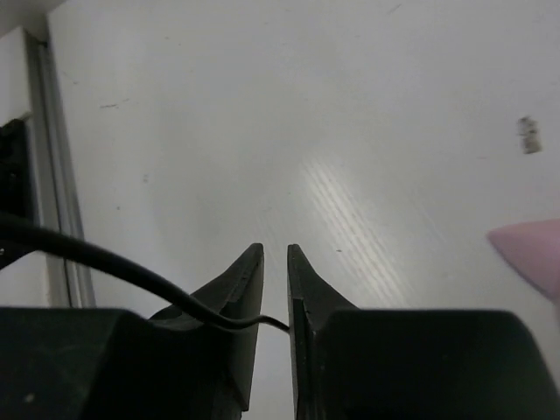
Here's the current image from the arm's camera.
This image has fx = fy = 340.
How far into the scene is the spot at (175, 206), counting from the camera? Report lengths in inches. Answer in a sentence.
The range from the camera to the spot at (175, 206) is 12.7in.
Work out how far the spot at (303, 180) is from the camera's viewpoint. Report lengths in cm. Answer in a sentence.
Looking through the camera, the spot at (303, 180) is about 29.1cm away.
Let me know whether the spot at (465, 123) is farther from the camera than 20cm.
yes
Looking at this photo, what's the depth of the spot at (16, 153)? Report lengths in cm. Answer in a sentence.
Measured from the camera, the spot at (16, 153) is 41.4cm away.
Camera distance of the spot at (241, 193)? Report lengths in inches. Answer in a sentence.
From the viewpoint of this photo, the spot at (241, 193) is 12.0in away.
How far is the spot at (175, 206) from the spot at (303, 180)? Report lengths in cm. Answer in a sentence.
The actual distance between the spot at (175, 206) and the spot at (303, 180) is close to 12.5cm.
